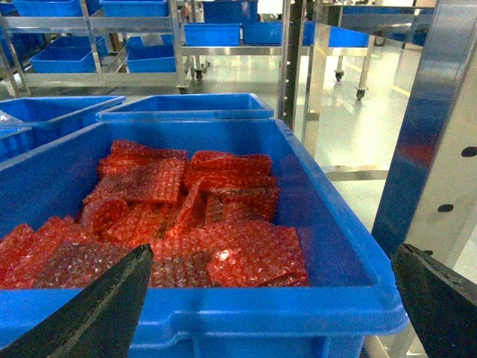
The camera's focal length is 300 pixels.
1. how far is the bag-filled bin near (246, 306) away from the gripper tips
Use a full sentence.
The straight-line distance between the gripper tips and the bag-filled bin near (246, 306) is 5.0 cm.
